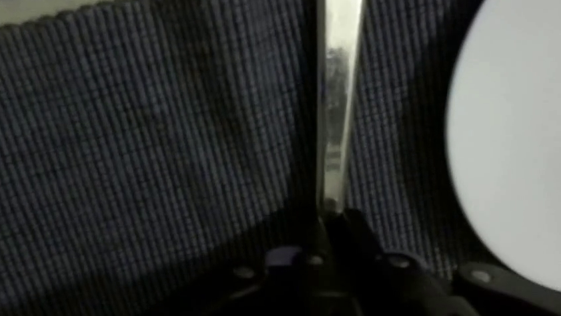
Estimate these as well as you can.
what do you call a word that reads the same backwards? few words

A palindrome

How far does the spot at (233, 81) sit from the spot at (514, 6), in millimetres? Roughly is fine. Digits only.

88

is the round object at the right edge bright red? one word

No

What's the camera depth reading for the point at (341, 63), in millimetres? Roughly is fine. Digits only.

153

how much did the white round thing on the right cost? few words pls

Can't tell from a photo.

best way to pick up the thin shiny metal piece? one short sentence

Close the jaws gently across its narrow width and lift straight up.

